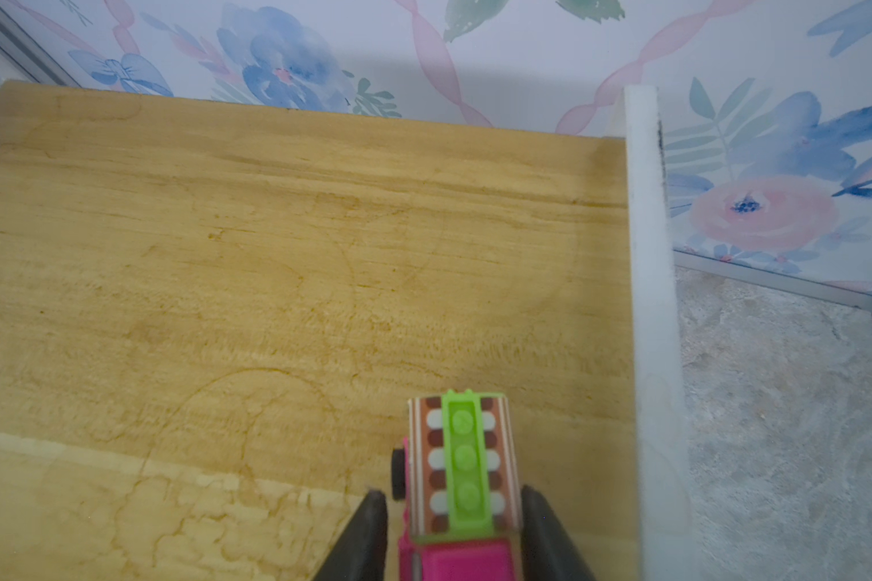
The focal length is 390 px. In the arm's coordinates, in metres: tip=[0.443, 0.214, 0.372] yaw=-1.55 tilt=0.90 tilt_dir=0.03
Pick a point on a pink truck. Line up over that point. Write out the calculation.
Pink truck: pixel (459, 580)
Where the gripper would land: (448, 510)
Gap right in the image: about 0.003 m
Gap up in the image: about -0.012 m
Image right, in the arm's axes = (cos(yaw), sin(yaw)) = (cos(-1.55), sin(-1.55)) = (0.021, -1.000)
Image up, in the arm's axes = (-sin(yaw), cos(yaw)) = (1.000, 0.021)
Move = gap right * image right + gap up * image up = 0.003 * (0.021, -1.000) + (-0.012) * (1.000, 0.021) = (-0.012, -0.003) m
Target = tip + move = (0.443, 0.214) + (-0.012, -0.003) = (0.431, 0.211) m
Length of the move = sqrt((-0.012)^2 + (-0.003)^2) = 0.012 m
Lined up before moving (within 0.02 m)? 0.012 < 0.02, so yes
